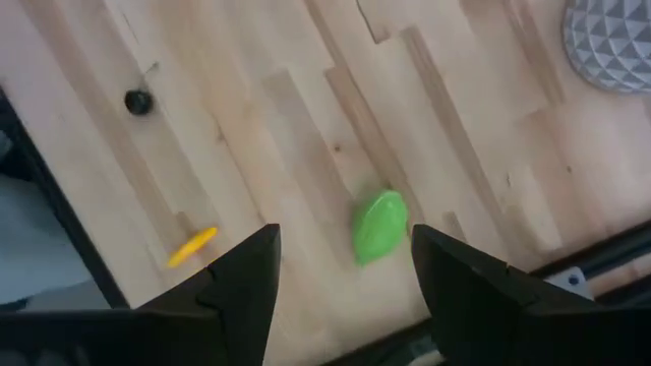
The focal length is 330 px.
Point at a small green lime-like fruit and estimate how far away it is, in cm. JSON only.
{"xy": [380, 220], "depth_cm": 33.2}
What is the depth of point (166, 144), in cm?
35.2
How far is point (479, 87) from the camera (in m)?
0.336
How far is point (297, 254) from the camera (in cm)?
36.5
